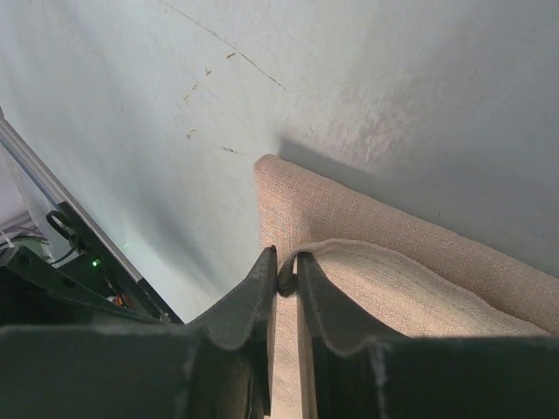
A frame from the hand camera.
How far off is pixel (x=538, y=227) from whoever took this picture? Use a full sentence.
Pixel (x=538, y=227) appears at a camera distance of 103 millimeters.

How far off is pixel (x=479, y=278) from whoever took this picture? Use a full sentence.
Measured from the camera, pixel (x=479, y=278) is 114 millimeters away.

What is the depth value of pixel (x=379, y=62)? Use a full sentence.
From the lens, pixel (x=379, y=62) is about 113 millimeters away.

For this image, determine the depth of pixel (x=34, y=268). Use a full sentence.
The depth of pixel (x=34, y=268) is 269 millimeters.

